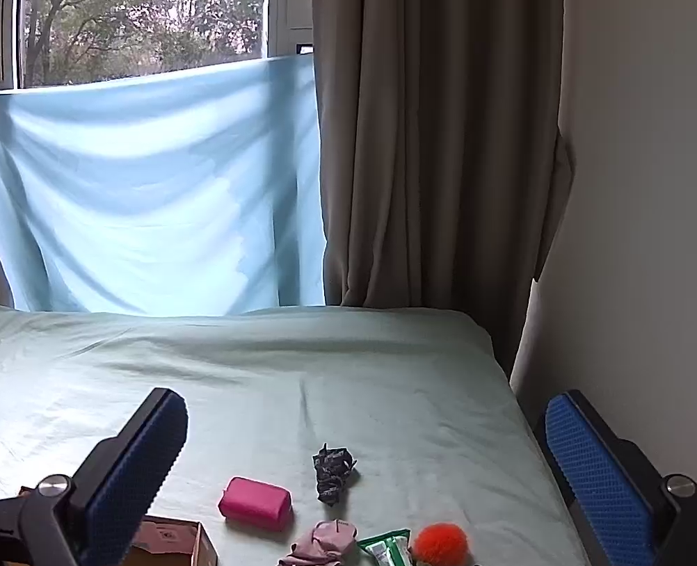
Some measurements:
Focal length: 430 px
is the surface at (x=507, y=9) closer than 2 m to the camera
Yes or no?
yes
Depth difference? the surface at (x=227, y=272) vs. the surface at (x=508, y=268). Measure in m.
approximately 0.198 m
How much larger is the depth of the surface at (x=264, y=144) than that of the surface at (x=249, y=557), in m?
approximately 0.531 m
Please tell me the depth of the surface at (x=658, y=290) as seen from the camera. Measure in m.
approximately 0.550 m
